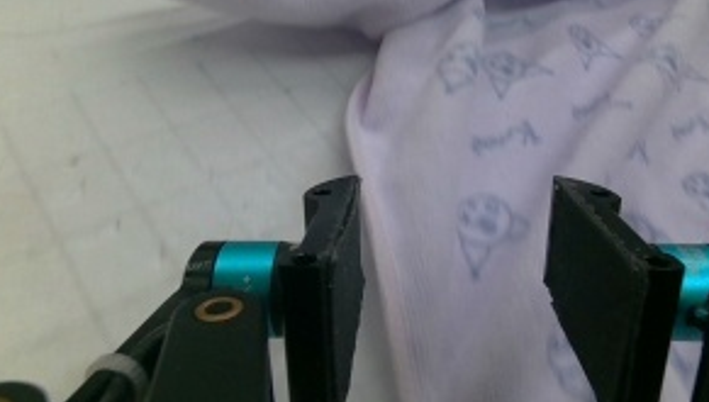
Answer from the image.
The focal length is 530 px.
[request] Please tell me the depth of the point at (239, 93) as seen from the camera.
a. 6 cm b. 18 cm c. 10 cm d. 3 cm
[reply] b
[request] How much is the distance from the point at (430, 335) to the point at (534, 339)?
a. 2 cm b. 1 cm
[reply] a
[request] If I'm looking through this camera, how far away is the point at (1, 115)?
a. 15 cm b. 30 cm c. 8 cm
[reply] a
